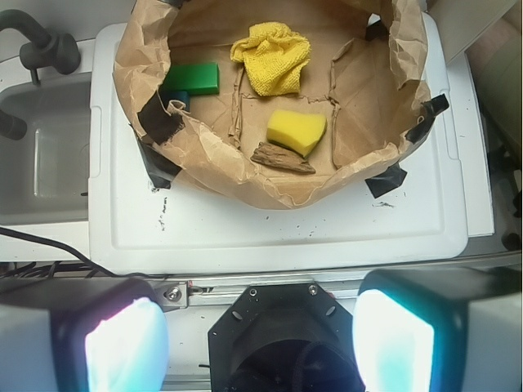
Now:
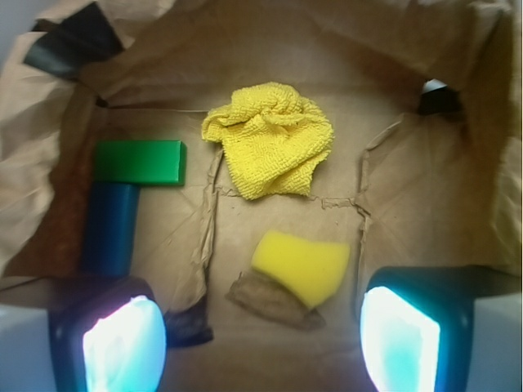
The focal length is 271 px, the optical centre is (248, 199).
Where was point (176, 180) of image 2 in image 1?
[216, 86]
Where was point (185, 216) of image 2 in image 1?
[222, 111]
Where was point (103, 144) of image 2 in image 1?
hidden
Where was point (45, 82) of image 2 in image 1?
[165, 7]
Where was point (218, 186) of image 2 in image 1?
[241, 92]
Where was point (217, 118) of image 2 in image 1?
[240, 44]
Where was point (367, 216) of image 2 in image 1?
[336, 104]
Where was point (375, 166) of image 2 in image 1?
[339, 73]
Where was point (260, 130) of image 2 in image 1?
[267, 49]
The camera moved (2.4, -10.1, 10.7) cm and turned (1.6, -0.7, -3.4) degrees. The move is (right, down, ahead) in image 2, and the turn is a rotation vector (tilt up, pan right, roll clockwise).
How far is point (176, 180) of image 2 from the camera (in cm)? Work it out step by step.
Same point in image 1: (216, 86)
Lens distortion: small
With the camera's turn undone = (216, 86) rotated by (-1.6, 0.7, 3.4) degrees = (226, 93)
Parallax in y = 93 - 180 = -87 px
Pixels from centre = 93 - 199 = -106 px
Depth = (focal length · move down - pixels from centre · move ahead) / parallax = (271 · (-10.1) - (-106) · 10.7) / (-87) = (-2737.1 - (-1134.2)) / (-87) = -1602.9 / (-87) = 18.4 cm
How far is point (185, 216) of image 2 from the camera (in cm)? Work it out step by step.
Same point in image 1: (222, 111)
Lens distortion: small
With the camera's turn undone = (222, 111) rotated by (-1.6, 0.7, 3.4) degrees = (231, 118)
Parallax in y = 118 - 216 = -98 px
Pixels from centre = 118 - 199 = -81 px
Depth = (focal length · move down - pixels from centre · move ahead) / parallax = (271 · (-10.1) - (-81) · 10.7) / (-98) = (-2737.1 - (-866.7)) / (-98) = -1870.4 / (-98) = 19.1 cm
